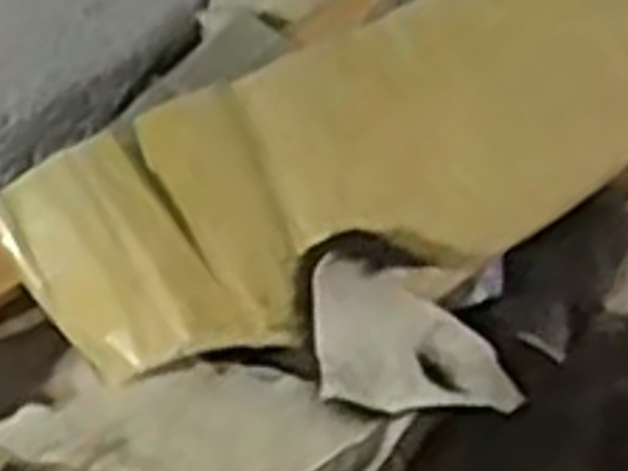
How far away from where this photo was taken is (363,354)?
2.198 feet

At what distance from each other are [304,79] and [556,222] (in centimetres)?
13.5

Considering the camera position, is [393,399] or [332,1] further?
[332,1]

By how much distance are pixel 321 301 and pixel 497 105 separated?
0.14 meters

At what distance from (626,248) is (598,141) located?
0.173 ft

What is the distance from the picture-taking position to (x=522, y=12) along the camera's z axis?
0.76 m

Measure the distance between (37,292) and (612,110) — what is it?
0.917 feet

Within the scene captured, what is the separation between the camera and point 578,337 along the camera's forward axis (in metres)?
0.70

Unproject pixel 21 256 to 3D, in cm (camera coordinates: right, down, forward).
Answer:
(-13.1, 1.0, 69.0)

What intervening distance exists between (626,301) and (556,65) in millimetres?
116

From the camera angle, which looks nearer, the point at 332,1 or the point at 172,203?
the point at 172,203

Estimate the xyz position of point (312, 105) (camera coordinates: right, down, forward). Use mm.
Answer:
(-1, -62, 740)

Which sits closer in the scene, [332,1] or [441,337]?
[441,337]

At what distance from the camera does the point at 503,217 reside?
70.6 centimetres

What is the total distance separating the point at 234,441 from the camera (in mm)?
655

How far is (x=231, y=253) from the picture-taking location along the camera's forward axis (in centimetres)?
69.8

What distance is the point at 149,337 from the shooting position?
0.68 m

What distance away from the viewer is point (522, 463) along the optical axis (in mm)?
655

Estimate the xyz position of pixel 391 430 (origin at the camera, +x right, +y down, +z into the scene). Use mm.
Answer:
(31, 80, 653)

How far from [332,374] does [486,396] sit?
0.212 ft

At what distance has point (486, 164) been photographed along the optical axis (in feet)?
2.37
